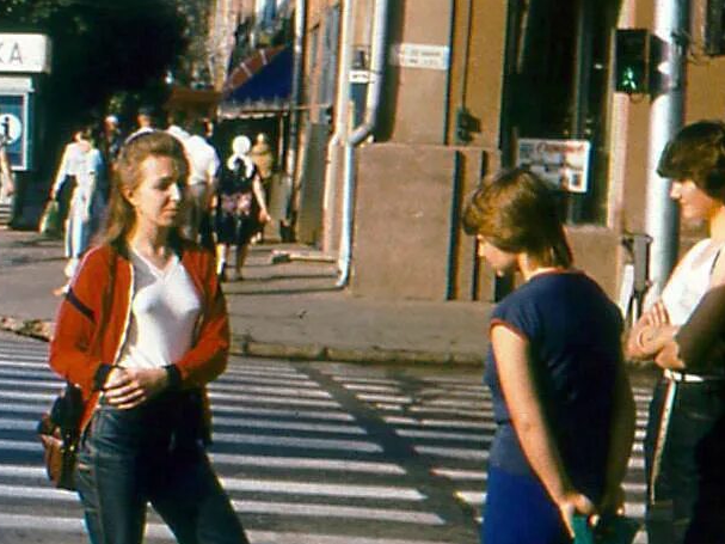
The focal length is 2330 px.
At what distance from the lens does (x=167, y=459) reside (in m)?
6.17

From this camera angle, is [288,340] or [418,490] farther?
[288,340]

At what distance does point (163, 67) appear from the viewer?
65.2 m

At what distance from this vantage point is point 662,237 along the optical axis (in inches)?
763

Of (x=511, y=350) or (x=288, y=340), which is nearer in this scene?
(x=511, y=350)

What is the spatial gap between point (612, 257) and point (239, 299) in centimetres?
367

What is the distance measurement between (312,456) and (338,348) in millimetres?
6975

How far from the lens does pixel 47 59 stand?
32897 millimetres

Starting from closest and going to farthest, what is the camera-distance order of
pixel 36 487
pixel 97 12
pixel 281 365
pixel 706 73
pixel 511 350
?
pixel 511 350, pixel 36 487, pixel 281 365, pixel 706 73, pixel 97 12

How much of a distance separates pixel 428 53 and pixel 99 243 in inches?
668

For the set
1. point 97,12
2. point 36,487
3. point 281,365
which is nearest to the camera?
point 36,487

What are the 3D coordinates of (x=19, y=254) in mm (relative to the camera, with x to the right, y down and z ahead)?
(-4032, -210, 27301)

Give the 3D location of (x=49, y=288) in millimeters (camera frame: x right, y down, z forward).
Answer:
(-3037, 165, 22557)

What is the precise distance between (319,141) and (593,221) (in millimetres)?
9279

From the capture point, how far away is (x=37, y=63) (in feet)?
107

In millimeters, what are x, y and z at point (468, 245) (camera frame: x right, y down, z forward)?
(1041, -260, 23295)

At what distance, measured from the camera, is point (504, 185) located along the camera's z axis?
19.0 feet

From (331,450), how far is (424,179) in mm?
10665

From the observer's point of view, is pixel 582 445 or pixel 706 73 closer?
pixel 582 445

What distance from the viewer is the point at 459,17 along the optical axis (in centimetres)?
2302

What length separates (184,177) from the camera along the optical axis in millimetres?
6171

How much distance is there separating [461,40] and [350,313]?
125 inches

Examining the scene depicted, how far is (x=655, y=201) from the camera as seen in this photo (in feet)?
64.3
